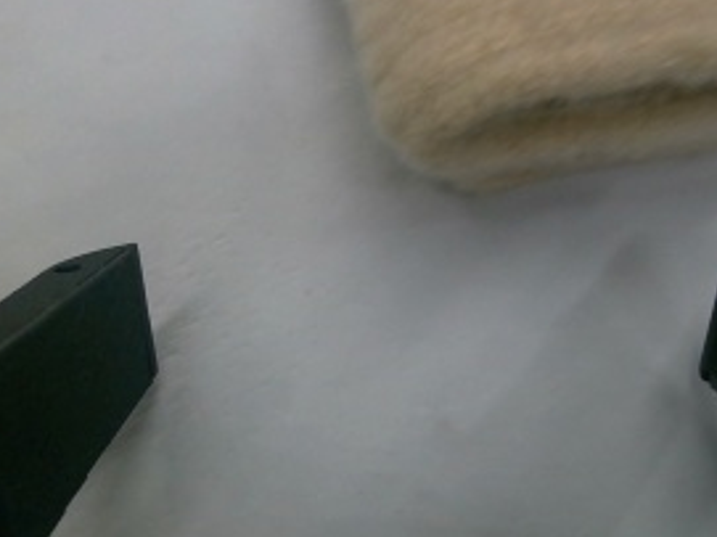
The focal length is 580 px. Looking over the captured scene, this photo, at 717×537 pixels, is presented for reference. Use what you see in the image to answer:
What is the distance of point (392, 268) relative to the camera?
4.31 inches

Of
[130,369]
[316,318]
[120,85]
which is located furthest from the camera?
[120,85]

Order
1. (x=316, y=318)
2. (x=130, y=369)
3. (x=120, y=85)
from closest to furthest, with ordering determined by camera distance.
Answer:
(x=130, y=369)
(x=316, y=318)
(x=120, y=85)

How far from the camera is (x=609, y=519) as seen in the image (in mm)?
90

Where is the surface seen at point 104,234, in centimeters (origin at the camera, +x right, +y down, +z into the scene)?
(-4.8, -0.6, 11.3)

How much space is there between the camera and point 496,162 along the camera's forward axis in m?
0.094

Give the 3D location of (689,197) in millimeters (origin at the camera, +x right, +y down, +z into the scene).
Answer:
(69, -15, 116)

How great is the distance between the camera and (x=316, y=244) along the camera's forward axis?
4.39 inches

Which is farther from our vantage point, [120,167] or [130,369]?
[120,167]

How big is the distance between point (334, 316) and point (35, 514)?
5.5 cm

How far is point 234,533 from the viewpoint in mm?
90

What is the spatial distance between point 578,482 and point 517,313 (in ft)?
0.102

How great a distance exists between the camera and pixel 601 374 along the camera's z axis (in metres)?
0.101

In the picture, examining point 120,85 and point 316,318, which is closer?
point 316,318

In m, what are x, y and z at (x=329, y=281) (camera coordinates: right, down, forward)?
(-0.005, 0.003, 0.108)

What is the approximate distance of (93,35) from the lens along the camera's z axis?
0.438 ft

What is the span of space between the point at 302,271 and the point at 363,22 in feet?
0.149

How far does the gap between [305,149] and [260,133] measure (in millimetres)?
10

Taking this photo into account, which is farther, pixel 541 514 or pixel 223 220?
pixel 223 220

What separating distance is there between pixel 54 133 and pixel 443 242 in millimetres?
83

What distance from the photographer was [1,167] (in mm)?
119

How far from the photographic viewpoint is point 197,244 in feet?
0.366

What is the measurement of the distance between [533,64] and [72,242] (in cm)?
8.8
